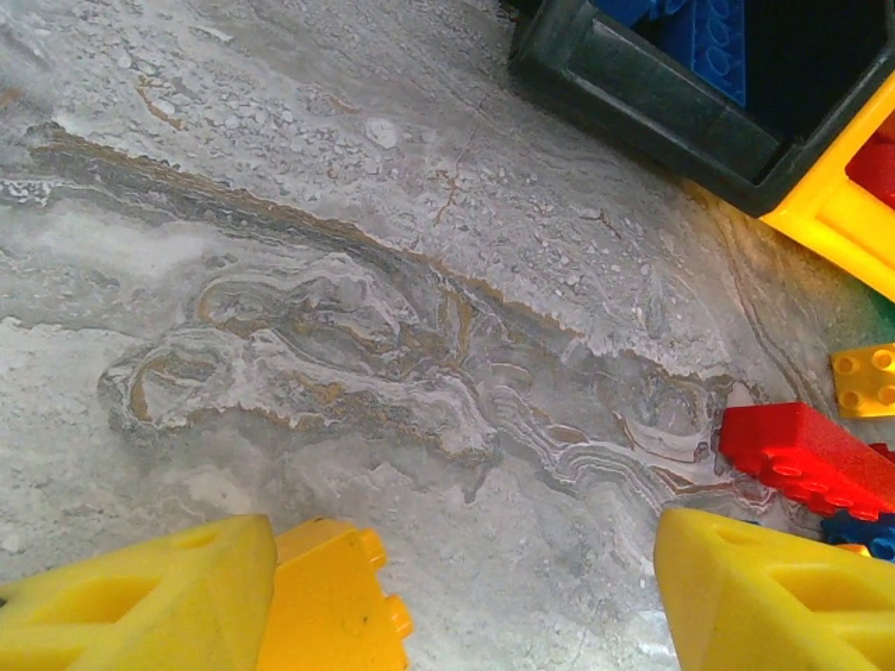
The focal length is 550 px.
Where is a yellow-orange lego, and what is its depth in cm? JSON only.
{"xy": [862, 371], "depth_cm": 25.1}
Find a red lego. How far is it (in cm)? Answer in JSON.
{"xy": [788, 446], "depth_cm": 19.1}
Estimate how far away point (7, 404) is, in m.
0.12
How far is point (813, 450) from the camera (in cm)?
19.2
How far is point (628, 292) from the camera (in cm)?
21.0
